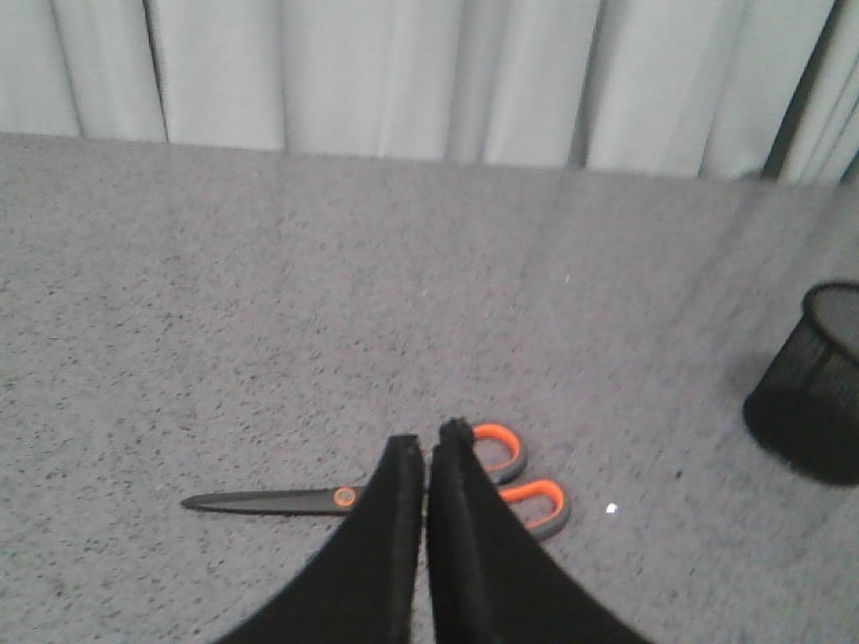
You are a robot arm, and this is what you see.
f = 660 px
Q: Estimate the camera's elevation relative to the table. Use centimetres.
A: The camera is 31.1 centimetres above the table.
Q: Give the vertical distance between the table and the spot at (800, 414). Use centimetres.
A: Relative to the table, the height of the spot at (800, 414) is 4.2 centimetres.
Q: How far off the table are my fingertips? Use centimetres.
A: The fingertips are 21.3 centimetres off the table.
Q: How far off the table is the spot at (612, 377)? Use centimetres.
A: Measured up from the table, the spot at (612, 377) is at 0.0 centimetres.
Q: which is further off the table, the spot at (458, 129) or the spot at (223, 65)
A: Of the spot at (458, 129) and the spot at (223, 65), the spot at (223, 65) is higher.
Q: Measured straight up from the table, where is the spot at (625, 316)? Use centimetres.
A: Relative to the table, the height of the spot at (625, 316) is 0.0 centimetres.
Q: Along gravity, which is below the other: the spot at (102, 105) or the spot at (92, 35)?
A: Of the spot at (102, 105) and the spot at (92, 35), the spot at (102, 105) is lower.
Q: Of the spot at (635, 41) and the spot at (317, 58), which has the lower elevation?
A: Of the spot at (635, 41) and the spot at (317, 58), the spot at (317, 58) is lower.
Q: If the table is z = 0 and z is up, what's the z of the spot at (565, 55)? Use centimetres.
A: Relative to the table, the height of the spot at (565, 55) is 11.1 centimetres.
